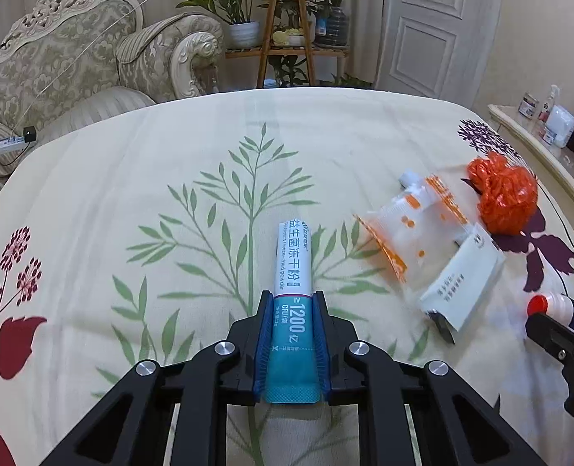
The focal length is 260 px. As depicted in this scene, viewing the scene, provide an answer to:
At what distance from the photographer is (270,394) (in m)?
0.09

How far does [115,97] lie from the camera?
671 mm

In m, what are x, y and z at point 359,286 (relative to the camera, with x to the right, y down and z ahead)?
(0.038, 0.028, 0.131)

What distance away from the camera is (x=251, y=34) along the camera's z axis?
35.28 inches

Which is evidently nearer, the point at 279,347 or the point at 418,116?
the point at 279,347

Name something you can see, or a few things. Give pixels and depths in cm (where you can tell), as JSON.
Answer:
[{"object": "floral tablecloth", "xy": [125, 200], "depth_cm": 17.2}, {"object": "plant stand", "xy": [289, 41], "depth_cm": 92.6}, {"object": "ornate armchair", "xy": [63, 70]}, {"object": "white-and-teal stick packet", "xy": [293, 255], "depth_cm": 13.1}]

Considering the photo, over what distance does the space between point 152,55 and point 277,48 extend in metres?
0.57

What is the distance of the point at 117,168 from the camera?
7.83 inches

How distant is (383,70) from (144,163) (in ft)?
6.94

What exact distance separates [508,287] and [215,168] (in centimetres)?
23.3

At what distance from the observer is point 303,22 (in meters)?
0.85

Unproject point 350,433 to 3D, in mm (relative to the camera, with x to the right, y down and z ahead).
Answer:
(27, 88, 85)

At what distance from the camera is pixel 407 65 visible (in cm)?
144.5

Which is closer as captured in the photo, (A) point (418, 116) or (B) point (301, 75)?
(A) point (418, 116)

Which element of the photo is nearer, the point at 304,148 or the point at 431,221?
the point at 431,221

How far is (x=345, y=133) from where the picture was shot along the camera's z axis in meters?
0.22

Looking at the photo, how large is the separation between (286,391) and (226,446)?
0.134 feet

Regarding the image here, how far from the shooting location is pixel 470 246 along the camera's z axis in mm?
132
